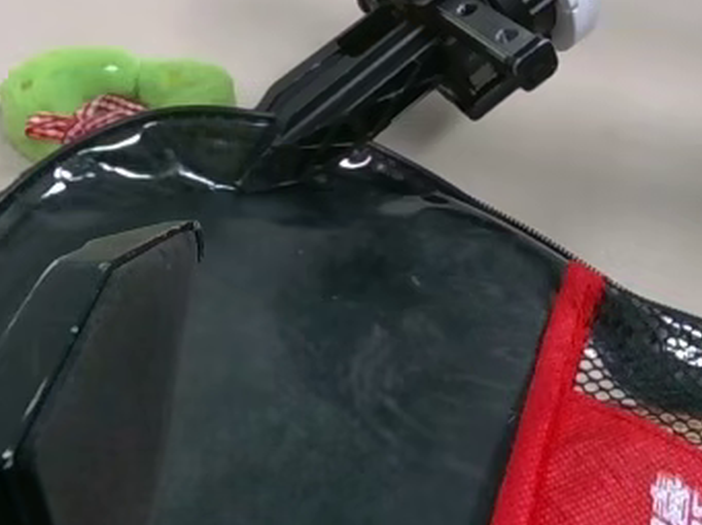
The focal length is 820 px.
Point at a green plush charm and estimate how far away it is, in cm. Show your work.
Position in the image: (66, 93)
Edges: (2, 116), (199, 61)
Apparent size = √((199 - 2)² + (116 - 61)²) = 205 px
True size ≈ 6.7 cm
Depth = focal length · true size / apparent size = 820 · 6.7 / 205 = 26.8 cm
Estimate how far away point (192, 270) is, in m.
0.103
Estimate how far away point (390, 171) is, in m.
0.267
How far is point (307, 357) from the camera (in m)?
0.219
